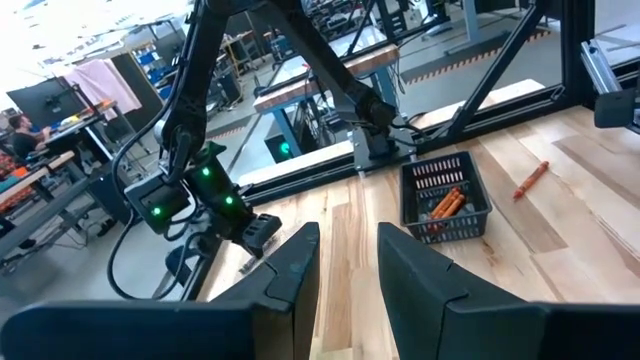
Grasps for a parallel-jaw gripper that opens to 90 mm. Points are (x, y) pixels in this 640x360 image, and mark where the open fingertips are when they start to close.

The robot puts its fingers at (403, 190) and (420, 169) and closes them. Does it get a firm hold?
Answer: No

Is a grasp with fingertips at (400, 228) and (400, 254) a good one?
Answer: No

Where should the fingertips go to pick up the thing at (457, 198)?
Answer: [[428, 197], [493, 199]]

